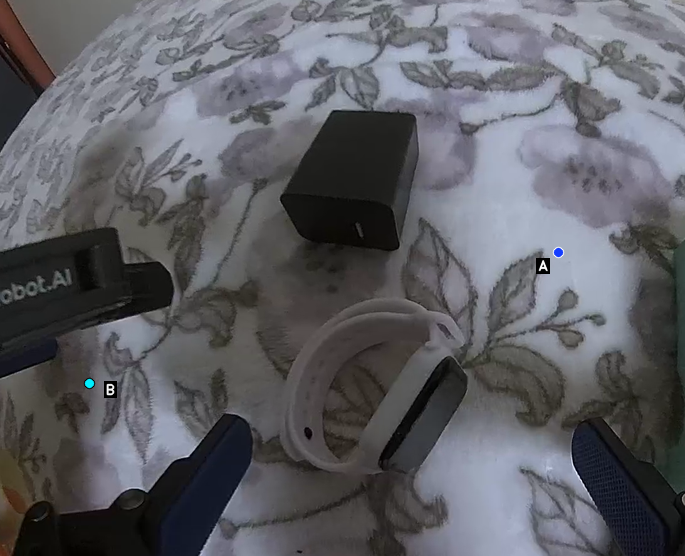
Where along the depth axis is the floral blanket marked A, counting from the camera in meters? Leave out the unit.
0.129
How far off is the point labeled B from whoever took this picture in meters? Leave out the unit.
0.165
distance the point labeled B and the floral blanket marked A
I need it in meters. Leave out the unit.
0.227
